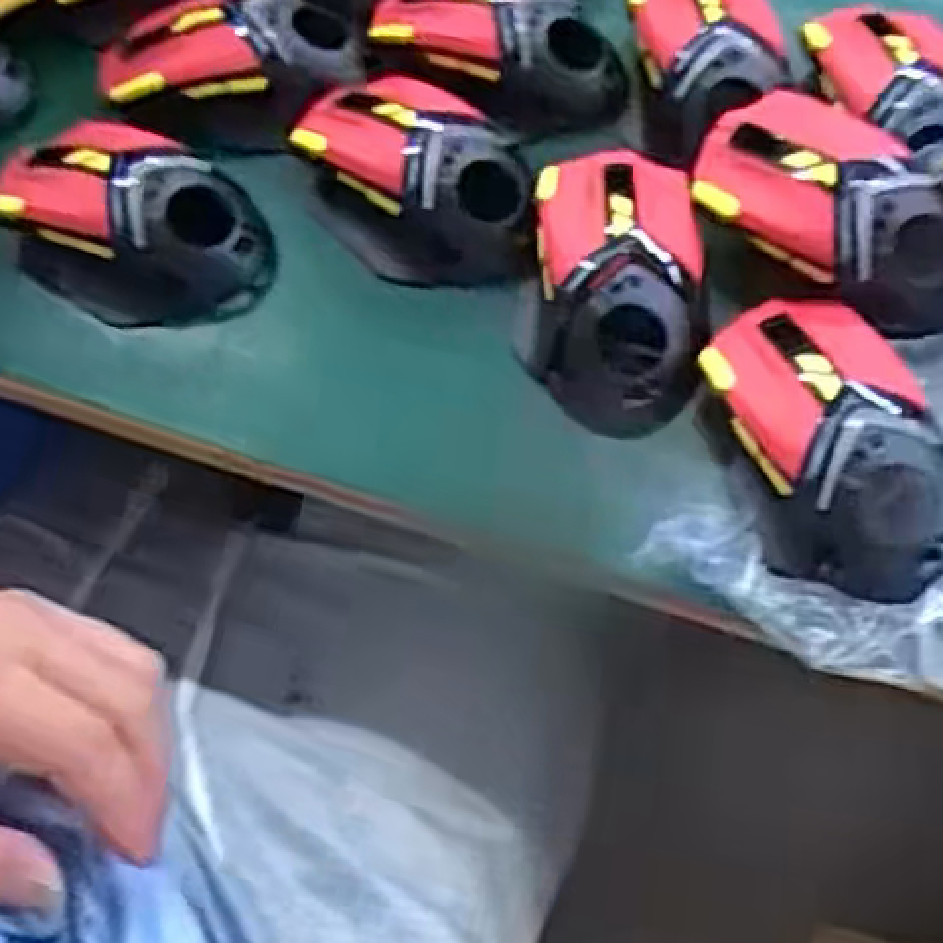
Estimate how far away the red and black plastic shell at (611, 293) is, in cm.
47.4
